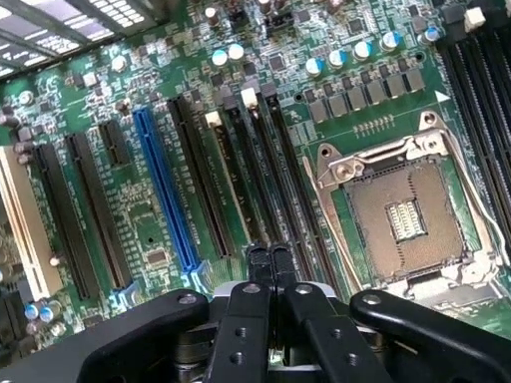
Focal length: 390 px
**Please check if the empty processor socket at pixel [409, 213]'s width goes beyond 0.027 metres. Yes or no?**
yes

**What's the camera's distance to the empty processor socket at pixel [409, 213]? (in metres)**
0.206 metres

